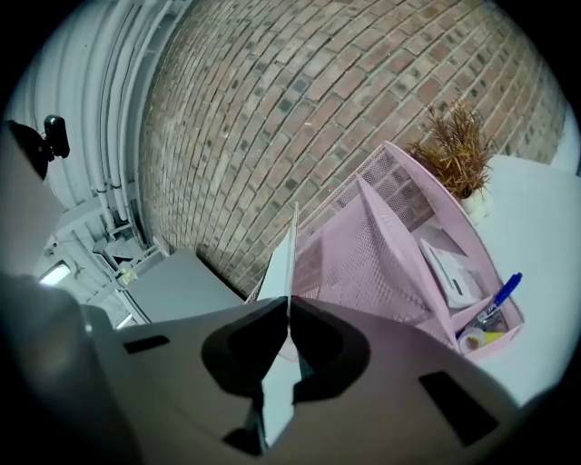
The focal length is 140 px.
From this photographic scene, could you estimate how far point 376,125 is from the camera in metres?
0.29

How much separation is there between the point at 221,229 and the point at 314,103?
694 mm

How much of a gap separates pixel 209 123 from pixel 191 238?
77.2 cm

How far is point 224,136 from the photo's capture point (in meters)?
0.46

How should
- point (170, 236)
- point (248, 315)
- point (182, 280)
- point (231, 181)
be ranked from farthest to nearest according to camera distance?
1. point (170, 236)
2. point (182, 280)
3. point (231, 181)
4. point (248, 315)

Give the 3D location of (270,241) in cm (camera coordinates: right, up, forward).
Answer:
(-8.1, -5.6, 60.4)

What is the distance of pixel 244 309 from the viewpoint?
0.273 ft

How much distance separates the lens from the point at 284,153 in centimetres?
41.8

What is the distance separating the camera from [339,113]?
308 mm

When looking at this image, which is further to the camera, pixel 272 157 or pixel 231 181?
pixel 231 181

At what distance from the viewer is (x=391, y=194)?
1.162ft

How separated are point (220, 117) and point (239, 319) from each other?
658 millimetres

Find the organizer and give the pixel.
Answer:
(381,246)

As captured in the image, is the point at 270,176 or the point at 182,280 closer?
the point at 270,176

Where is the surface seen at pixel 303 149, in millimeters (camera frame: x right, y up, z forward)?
(45, 247, 391)

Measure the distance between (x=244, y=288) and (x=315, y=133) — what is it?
0.96 metres

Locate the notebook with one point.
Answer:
[280, 272]

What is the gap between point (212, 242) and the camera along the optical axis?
78.3cm

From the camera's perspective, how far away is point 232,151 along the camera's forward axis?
47.4 centimetres
